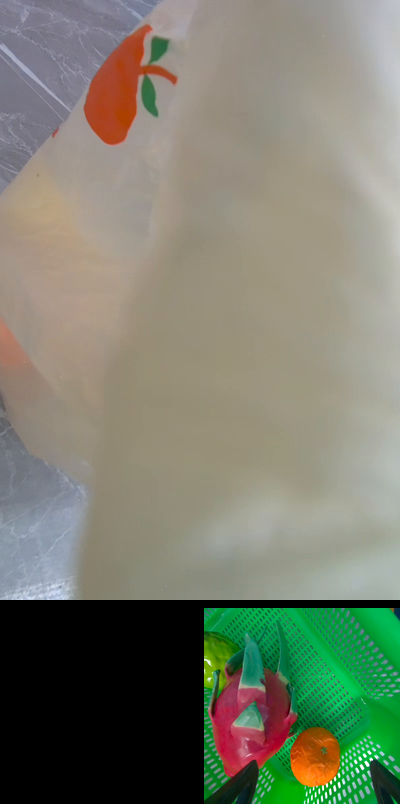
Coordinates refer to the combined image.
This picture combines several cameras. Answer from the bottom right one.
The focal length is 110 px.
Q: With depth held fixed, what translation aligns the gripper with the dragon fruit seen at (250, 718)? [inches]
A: Left: 2.2 inches, up: 1.3 inches
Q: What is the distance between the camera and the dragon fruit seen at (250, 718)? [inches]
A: Around 3.8 inches
